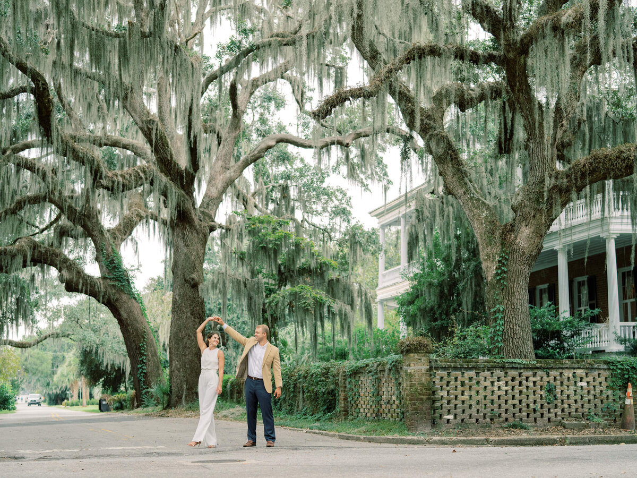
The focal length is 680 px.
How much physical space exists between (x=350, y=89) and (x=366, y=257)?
41.8 feet

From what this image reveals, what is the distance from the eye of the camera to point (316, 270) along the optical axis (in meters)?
22.2

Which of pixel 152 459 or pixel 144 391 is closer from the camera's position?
pixel 152 459

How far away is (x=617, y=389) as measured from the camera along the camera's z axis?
1159 cm

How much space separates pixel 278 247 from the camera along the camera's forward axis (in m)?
21.5

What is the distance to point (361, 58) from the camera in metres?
14.6

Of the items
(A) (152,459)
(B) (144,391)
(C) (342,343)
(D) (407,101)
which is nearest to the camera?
(A) (152,459)

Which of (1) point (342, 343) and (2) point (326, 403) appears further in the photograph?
(1) point (342, 343)

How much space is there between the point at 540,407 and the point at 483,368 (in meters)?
1.13

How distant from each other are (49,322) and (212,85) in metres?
15.1

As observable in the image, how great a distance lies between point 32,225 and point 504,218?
556 inches

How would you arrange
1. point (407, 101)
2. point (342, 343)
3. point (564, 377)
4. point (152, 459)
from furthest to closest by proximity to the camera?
1. point (342, 343)
2. point (407, 101)
3. point (564, 377)
4. point (152, 459)

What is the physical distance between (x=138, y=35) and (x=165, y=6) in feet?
3.37

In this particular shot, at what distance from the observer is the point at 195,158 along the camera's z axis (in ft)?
60.5

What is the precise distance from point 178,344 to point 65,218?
654cm

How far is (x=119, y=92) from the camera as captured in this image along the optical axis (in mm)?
16500

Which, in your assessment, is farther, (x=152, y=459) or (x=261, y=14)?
(x=261, y=14)

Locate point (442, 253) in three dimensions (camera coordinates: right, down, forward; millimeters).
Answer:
(3650, 414, 20156)

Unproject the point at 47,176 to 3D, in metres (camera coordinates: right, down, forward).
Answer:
(-6.87, -1.58, 17.34)

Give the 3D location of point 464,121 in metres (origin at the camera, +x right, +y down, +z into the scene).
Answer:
(3.66, -2.95, 17.19)

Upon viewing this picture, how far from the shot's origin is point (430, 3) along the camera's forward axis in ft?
43.2

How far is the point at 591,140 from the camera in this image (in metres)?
14.7

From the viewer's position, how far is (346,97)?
1348 cm
